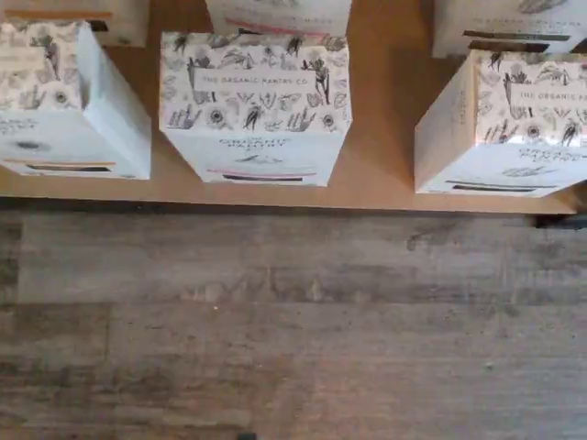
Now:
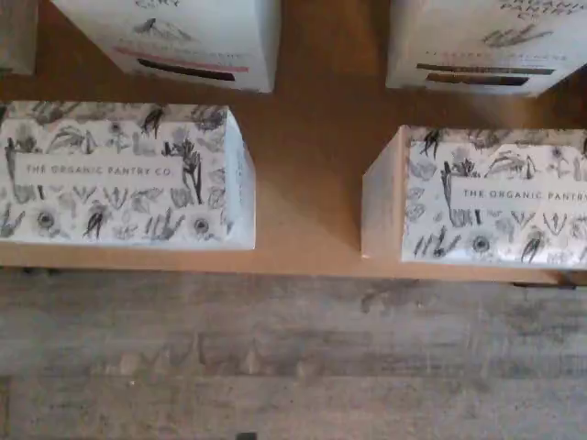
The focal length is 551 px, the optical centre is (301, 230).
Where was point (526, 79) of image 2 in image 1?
[548, 45]
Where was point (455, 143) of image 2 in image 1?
[512, 61]
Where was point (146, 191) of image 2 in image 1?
[289, 95]
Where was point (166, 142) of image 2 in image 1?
[304, 60]
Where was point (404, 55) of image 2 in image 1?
[454, 21]
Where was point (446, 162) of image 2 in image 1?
[506, 73]
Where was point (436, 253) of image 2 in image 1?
[500, 138]
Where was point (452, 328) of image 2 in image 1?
[485, 263]
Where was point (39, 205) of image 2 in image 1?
[212, 106]
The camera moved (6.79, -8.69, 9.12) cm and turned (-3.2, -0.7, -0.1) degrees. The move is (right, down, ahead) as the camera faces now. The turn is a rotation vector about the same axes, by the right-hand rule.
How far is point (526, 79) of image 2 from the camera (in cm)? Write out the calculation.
Match in image 1: (548, 45)
Lens distortion: small
With the camera's turn undone = (548, 45) rotated by (3.2, 0.7, 0.1) degrees = (562, 9)
Shift in y = 9 - 79 = -70 px
Pixels from centre = 9 - 230 = -221 px
Depth = (focal length * move down - pixels from centre * move ahead) / shift = (551 * (-8.69) - (-221) * 9.12) / (-70) = (-4788.19 - (-2015.52)) / (-70) = -2772.67 / (-70) = 39.6 cm
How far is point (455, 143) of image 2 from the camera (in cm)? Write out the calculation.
Match in image 1: (512, 61)
Lens distortion: small
With the camera's turn undone = (512, 61) rotated by (3.2, 0.7, 0.1) degrees = (524, 26)
Shift in y = 26 - 143 = -117 px
Pixels from centre = 26 - 230 = -204 px
Depth = (focal length * move down - pixels from centre * move ahead) / shift = (551 * (-8.69) - (-204) * 9.12) / (-117) = (-4788.19 - (-1860.48)) / (-117) = -2927.71 / (-117) = 25.0 cm
